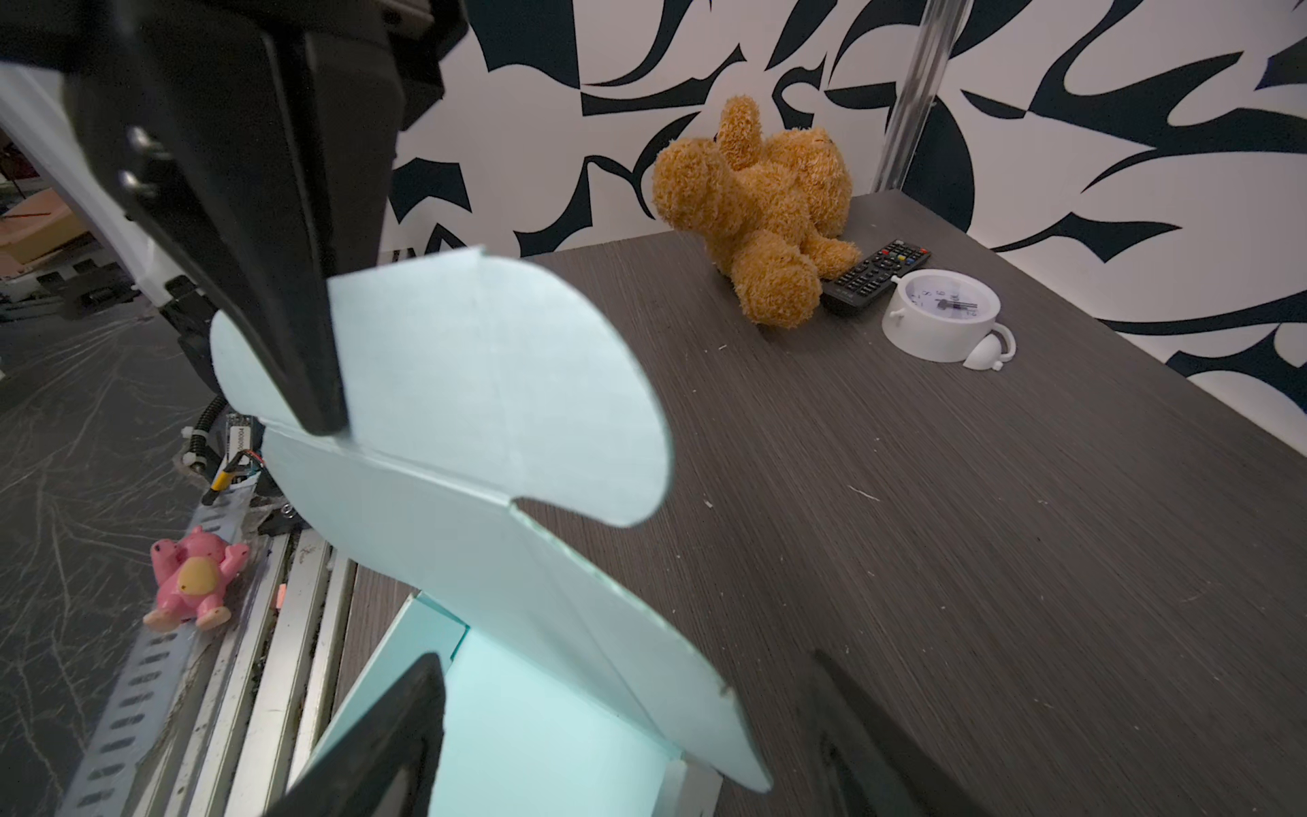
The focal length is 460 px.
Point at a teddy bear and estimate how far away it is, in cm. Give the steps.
Position in the image: (751, 191)
Edges: (710, 256), (837, 148)
Apparent size = √((837 − 710)² + (256 − 148)²) = 167 px
True size ≈ 18.0 cm
Depth = focal length × true size / apparent size = 460 × 18.0 / 167 = 49.6 cm
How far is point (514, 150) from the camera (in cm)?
59.5
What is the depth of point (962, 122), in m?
0.605
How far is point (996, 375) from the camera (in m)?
0.418
